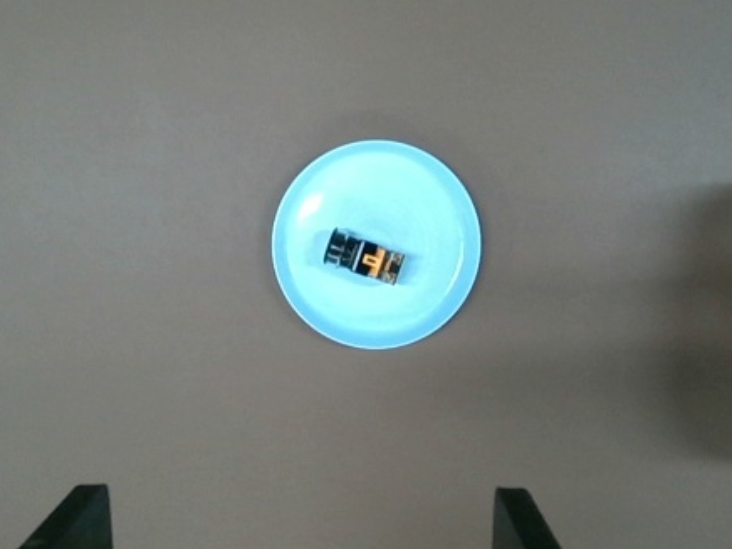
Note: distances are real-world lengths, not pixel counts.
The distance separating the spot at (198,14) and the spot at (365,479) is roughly 46 centimeters.
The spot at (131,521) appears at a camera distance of 62 centimeters.
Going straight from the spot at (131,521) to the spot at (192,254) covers 27 centimeters.
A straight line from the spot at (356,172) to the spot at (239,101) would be 13 centimeters long.
